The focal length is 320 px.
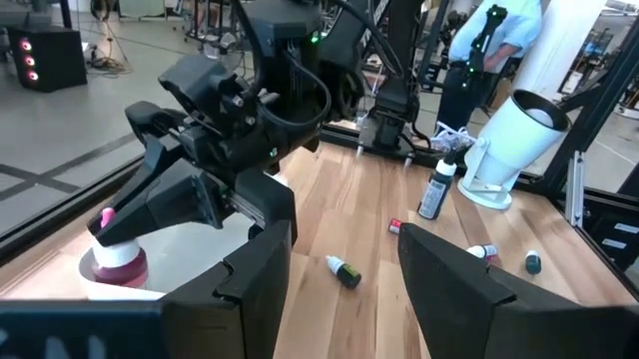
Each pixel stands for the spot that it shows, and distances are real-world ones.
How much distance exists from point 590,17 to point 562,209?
3.41m

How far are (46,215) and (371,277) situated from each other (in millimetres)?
375

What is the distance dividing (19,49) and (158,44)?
2.52m

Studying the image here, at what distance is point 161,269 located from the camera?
331mm

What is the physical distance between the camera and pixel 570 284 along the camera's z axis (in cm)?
44.6

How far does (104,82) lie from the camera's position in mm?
3384

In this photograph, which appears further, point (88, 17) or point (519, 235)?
point (88, 17)

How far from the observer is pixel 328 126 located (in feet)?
2.53

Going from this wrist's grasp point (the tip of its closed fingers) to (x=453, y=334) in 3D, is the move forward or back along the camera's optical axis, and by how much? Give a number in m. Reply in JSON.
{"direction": "back", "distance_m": 0.035}

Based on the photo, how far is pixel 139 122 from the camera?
26.7 cm

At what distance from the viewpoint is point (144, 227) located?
0.23 meters

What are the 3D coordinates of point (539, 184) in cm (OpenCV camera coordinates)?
(46.9, 0.5, 69.1)

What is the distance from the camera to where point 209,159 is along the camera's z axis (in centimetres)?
24.0

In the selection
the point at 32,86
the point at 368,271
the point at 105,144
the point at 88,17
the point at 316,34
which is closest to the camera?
the point at 316,34

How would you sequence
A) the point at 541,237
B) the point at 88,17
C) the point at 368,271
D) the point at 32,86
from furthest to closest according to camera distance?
1. the point at 88,17
2. the point at 32,86
3. the point at 541,237
4. the point at 368,271

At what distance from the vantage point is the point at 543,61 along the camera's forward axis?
3175 mm

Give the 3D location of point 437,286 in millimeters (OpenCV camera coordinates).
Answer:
(29, 26, 81)

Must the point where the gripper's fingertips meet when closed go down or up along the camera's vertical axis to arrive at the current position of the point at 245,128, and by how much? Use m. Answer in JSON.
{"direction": "up", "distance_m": 0.060}

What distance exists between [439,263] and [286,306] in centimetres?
27.9

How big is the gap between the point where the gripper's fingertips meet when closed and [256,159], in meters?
0.17

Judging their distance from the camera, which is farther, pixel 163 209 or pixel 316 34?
pixel 316 34

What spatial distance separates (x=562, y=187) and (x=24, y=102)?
362.4 centimetres

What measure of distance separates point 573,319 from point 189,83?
0.728 ft

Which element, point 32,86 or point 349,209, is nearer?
point 349,209

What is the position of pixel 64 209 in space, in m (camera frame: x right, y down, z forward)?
(-0.293, 0.031, 0.364)

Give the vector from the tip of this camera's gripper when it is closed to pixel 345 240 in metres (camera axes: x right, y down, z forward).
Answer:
(0.023, 0.060, 0.332)

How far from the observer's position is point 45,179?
72.33 inches
